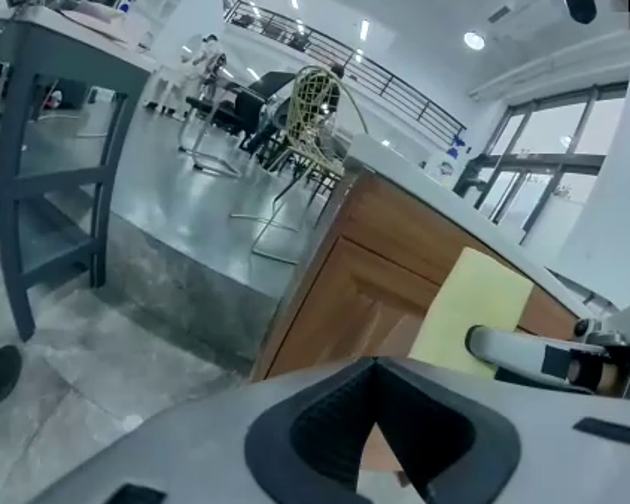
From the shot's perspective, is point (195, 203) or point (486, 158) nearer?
point (195, 203)

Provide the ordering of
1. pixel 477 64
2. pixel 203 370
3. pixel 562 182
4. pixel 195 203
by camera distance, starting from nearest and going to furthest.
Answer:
pixel 203 370, pixel 195 203, pixel 562 182, pixel 477 64

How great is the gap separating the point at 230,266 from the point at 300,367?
1.774 feet

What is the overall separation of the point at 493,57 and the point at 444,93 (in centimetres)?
158.8

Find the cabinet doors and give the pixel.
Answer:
(343,307)

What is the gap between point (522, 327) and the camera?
0.826 feet

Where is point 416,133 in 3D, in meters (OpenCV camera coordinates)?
(2.540, -3.171, 5.105)

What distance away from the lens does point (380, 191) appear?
0.209m

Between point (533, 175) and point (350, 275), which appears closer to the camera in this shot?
point (350, 275)

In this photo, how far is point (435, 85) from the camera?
4530 millimetres

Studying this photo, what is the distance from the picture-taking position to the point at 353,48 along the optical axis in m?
4.539

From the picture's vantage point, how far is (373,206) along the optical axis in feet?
0.708

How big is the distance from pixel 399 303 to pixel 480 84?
7337 millimetres

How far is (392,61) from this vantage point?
4.502 meters

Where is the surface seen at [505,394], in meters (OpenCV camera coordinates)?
(0.059, 0.048, 0.049)

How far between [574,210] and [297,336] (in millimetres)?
3892

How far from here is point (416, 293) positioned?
0.810 feet

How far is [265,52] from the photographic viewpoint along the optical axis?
4608 mm
